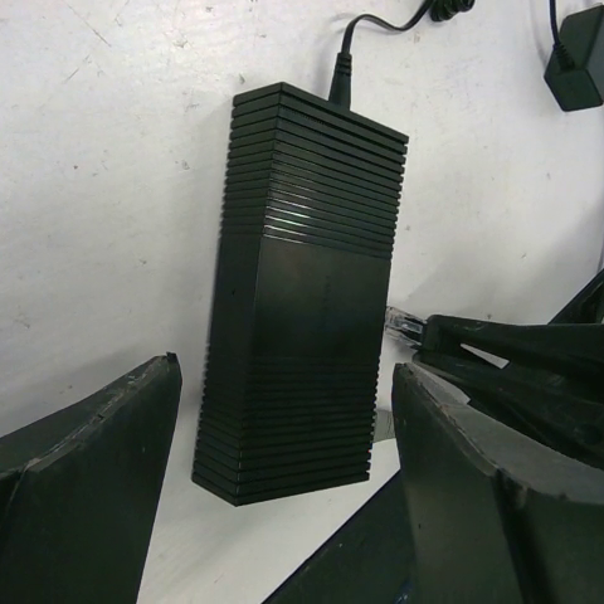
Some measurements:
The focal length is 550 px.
Which vertical line of a 3x3 composition grid lies closer to the black adapter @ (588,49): right or left? Answer: right
Once the photo is flipped top to bottom, which side of the frame holds the black adapter, left or right? Answer: right
